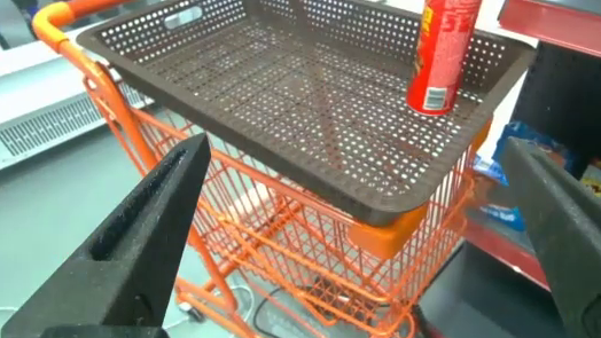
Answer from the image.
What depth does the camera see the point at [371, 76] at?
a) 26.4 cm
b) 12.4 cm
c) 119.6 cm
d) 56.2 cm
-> d
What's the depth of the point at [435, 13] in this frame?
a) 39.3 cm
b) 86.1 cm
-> a
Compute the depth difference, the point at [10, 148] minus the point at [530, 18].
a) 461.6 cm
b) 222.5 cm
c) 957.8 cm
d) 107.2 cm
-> d
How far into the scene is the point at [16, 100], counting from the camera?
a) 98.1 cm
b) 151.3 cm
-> b
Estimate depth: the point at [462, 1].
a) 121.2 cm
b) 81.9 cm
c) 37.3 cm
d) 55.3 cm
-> c
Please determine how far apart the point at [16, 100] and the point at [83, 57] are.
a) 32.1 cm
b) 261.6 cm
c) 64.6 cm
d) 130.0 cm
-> d
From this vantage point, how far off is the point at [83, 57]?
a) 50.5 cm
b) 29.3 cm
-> a
